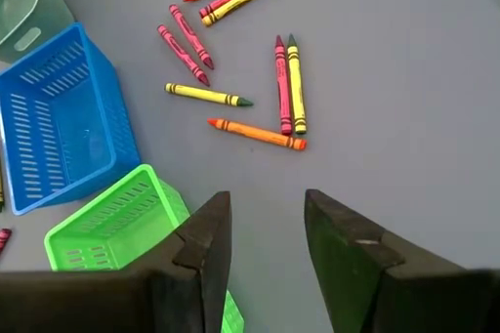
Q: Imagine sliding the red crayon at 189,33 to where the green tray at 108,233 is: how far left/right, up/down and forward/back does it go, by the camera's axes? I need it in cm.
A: left: 7.3 / down: 19.3 / back: 1.8
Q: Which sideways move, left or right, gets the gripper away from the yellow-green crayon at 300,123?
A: left
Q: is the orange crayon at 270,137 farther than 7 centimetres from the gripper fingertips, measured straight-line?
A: yes
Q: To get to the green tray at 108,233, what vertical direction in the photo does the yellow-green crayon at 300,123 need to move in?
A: down
